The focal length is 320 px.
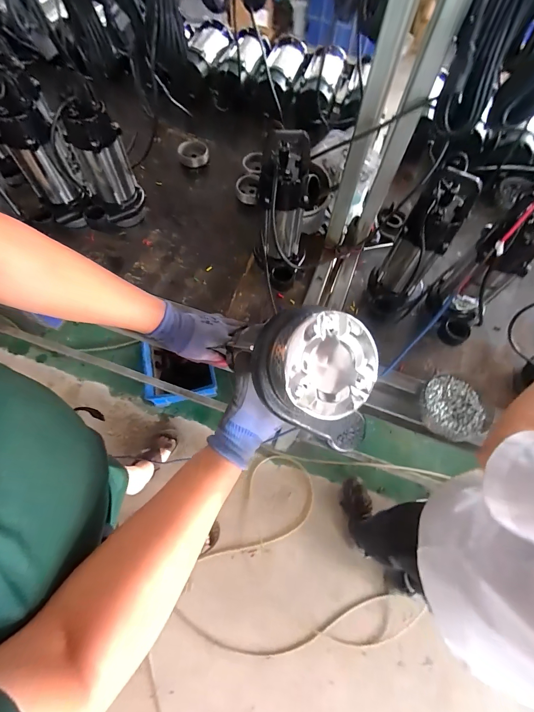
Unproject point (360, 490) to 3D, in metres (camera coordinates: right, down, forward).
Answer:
(0.363, 0.523, 1.265)

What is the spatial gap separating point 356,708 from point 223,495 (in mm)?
1215

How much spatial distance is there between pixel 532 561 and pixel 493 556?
2.03 inches

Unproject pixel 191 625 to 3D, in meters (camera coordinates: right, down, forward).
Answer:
(-0.262, 0.938, 1.132)

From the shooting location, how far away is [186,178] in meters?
0.951

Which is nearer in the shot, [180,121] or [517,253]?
[517,253]

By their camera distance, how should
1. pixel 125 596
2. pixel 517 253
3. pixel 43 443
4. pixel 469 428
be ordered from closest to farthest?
pixel 125 596 → pixel 43 443 → pixel 517 253 → pixel 469 428

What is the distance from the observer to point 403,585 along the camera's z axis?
1137 mm

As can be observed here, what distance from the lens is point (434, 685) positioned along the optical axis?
1.084 m

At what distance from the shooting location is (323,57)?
1.014 m

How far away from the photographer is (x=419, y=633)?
1131 mm

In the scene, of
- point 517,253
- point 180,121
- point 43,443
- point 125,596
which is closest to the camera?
point 125,596

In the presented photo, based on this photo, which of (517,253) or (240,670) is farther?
(240,670)

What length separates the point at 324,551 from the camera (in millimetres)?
1229

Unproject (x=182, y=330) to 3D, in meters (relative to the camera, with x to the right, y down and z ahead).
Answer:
(-0.138, -0.041, 0.531)

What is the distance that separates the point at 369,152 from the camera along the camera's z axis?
2.660ft

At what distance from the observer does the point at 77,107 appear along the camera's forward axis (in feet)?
2.081

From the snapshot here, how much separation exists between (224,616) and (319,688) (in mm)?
373

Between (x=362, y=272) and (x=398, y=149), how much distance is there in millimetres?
278

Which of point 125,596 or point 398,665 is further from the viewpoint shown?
point 398,665

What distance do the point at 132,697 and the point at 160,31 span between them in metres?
1.713

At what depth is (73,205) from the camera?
790 mm

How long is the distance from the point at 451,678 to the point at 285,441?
946 millimetres
